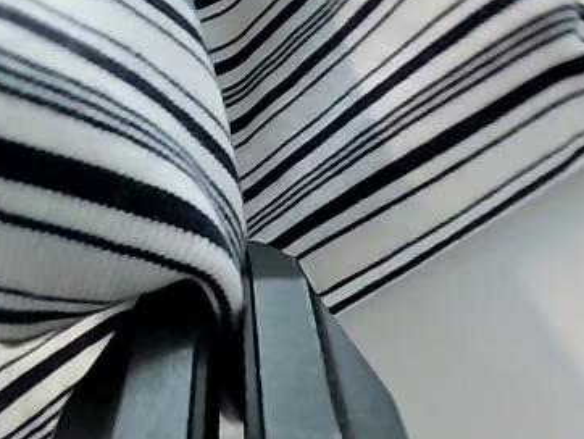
Query: For this image, determine the depth of pixel (73, 157). Roughly is fine.
Result: Depth: 6 centimeters.
Query: Pixel (417, 168): how much farther than pixel (196, 370)? Roughly is fine.
Result: Roughly 6 centimeters farther from the camera.
Query: I'd like to know which is nearer the camera: pixel (89, 292) or pixel (300, 136).
Result: Going with pixel (89, 292).
Query: What distance separates pixel (431, 158) from the camera? Roughly is fine.
Result: Estimated at 12 centimeters.
Query: Estimate the distance between the camera and pixel (262, 89). Roughly is fine.
Result: 13 centimeters.
Query: Could you work out the distance between pixel (89, 292) and pixel (300, 136)? Roughly is fine.
Result: Approximately 7 centimeters.
